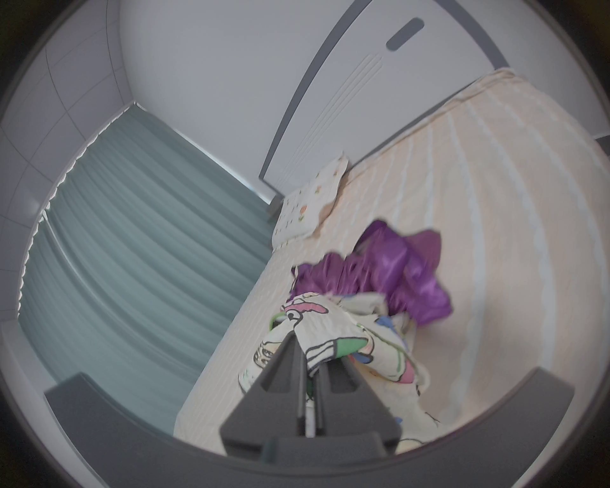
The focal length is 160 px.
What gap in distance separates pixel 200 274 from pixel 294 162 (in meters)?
1.159

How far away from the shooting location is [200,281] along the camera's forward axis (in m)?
1.239

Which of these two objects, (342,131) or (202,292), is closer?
(342,131)

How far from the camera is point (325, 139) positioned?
704 millimetres

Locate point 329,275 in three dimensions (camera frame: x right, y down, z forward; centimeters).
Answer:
(4.0, 5.0, 26.0)

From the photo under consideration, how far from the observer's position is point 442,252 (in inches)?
7.13

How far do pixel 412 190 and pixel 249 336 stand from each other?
690mm

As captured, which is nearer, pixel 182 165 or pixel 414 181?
pixel 414 181

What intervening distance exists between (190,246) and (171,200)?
469mm

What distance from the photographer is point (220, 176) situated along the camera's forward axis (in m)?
1.447

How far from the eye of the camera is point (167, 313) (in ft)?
3.479

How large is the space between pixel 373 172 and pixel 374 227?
42.1 centimetres

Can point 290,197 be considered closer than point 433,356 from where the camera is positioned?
No

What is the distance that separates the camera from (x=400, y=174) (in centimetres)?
38.6

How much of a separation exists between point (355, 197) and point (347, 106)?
0.382 m

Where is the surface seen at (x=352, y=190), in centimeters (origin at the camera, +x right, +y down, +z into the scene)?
(18.9, -21.3, 61.9)

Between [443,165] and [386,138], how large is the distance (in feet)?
1.294

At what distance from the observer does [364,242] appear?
0.253 metres

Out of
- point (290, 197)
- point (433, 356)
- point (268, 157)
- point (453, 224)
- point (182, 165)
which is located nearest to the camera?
point (433, 356)

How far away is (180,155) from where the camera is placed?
4.148 feet

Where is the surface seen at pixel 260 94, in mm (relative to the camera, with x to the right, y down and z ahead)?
(-228, -764, 643)

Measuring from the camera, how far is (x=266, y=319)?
1.752 feet

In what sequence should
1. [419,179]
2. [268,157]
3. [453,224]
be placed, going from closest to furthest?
[453,224] < [419,179] < [268,157]
